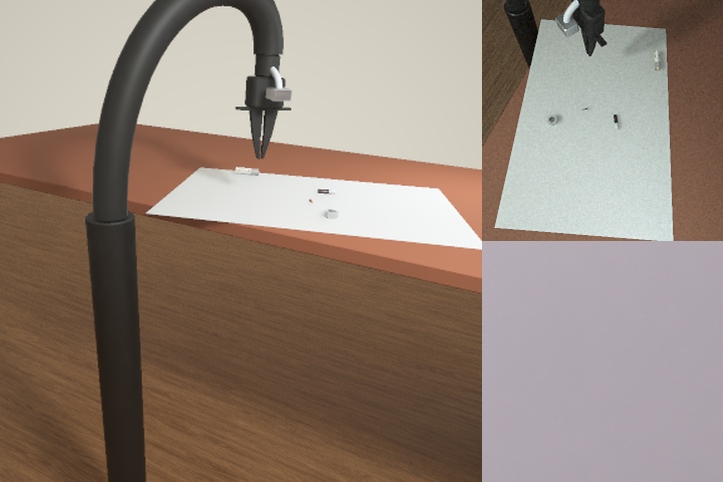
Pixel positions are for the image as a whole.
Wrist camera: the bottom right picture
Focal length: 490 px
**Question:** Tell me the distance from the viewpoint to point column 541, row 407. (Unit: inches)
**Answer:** ~8.9 inches

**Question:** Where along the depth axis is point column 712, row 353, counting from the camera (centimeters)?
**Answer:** ~23.3 centimeters

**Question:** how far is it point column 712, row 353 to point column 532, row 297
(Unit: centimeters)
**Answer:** ~8.6 centimeters

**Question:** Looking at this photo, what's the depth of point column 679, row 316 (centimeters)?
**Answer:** ~23.0 centimeters

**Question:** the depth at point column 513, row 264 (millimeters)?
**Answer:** ~218 millimeters

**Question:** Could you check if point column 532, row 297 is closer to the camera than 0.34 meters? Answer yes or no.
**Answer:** yes

